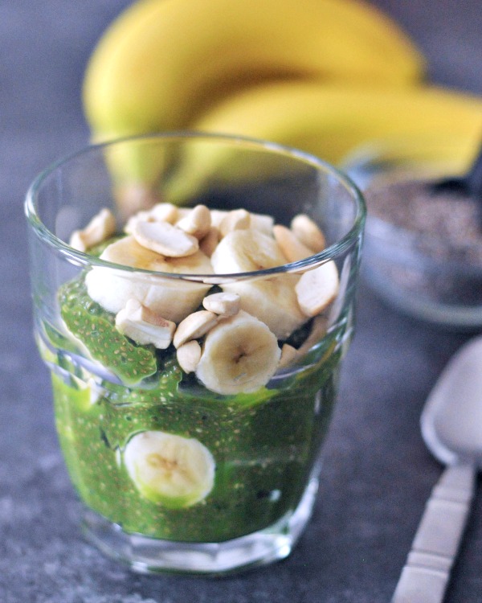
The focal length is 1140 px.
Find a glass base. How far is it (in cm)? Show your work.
Position in the image: (201, 552)
Endpoints: (91, 543), (300, 535)
Size in pixels = √((300 - 91)² + (543 - 535)²) = 209 px
Actual size ≈ 5.7 cm
Depth = focal length × actual size / size in pixels = 1140 × 5.7 / 209 = 31.1 cm
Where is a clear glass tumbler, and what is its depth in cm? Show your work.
Position in the image: (238, 387)
Endpoints: (193, 136), (196, 573)
Size in pixels = √((196 - 193)² + (573 - 136)²) = 437 px
Actual size ≈ 11.1 cm
Depth = focal length × actual size / size in pixels = 1140 × 11.1 / 437 = 29.0 cm
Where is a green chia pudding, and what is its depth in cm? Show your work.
Position in the image: (195, 399)
Endpoints: (46, 360), (328, 423)
Size in pixels = √((328 - 46)² + (423 - 360)²) = 289 px
Actual size ≈ 7.2 cm
Depth = focal length × actual size / size in pixels = 1140 × 7.2 / 289 = 28.4 cm
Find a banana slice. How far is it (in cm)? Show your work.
Position in the image: (148, 285)
Endpoints: (87, 275), (209, 286)
Size in pixels = √((209 - 87)² + (286 - 275)²) = 122 px
Actual size ≈ 2.9 cm
Depth = focal length × actual size / size in pixels = 1140 × 2.9 / 122 = 27.1 cm
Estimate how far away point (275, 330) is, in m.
0.278
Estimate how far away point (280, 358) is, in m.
0.276
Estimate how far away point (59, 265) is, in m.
0.281
